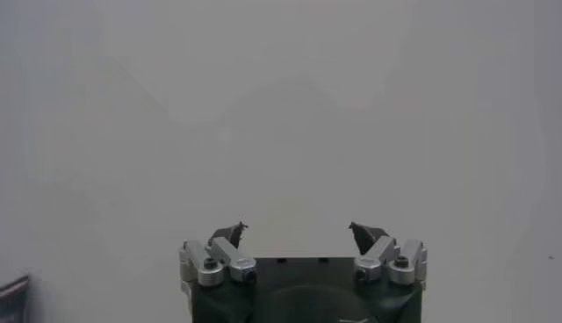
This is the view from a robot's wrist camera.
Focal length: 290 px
- What's the camera's distance to point [376, 75]? (in cm) Number only.
= 43.2
- If you stretched a string from point [85, 195] straight to point [170, 151], how long would it be? (in cm) Number only.
= 14.5
- Distance of point [529, 73] from camera < 100 cm? (Y/N)
= Y.
- How distant is point [376, 75] from point [393, 205]? (in cm) Number only.
= 19.7
